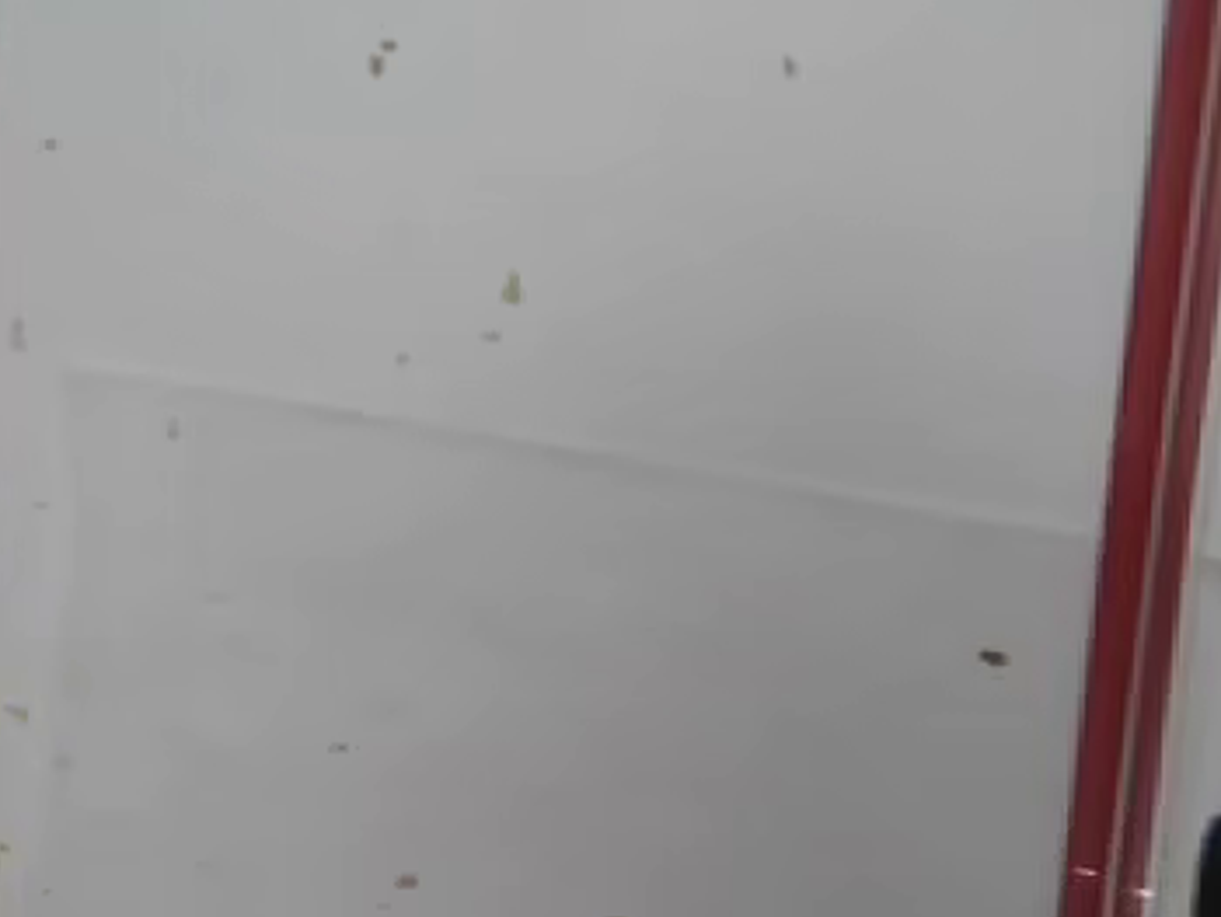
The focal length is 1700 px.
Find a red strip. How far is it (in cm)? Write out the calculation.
Position in the image: (1159, 528)
Opposite edges: (1102, 546), (1192, 557)
Size in pixels = sqrt((1192 - 1102)**2 + (557 - 546)**2) = 91 px
Physical size ~ 1.1 cm
Depth = focal length * physical size / size in pixels = 1700 * 1.1 / 91 = 20.5 cm
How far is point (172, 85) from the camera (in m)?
0.227
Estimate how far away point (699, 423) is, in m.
0.224
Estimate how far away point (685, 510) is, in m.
0.225
